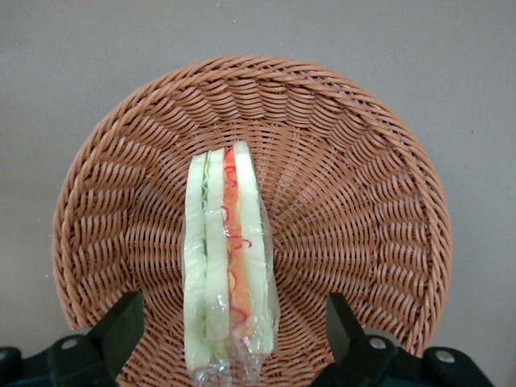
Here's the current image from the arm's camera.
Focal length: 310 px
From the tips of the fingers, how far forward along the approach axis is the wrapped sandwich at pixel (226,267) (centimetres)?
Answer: 1.6
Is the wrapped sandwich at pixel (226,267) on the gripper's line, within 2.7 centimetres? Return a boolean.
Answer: True
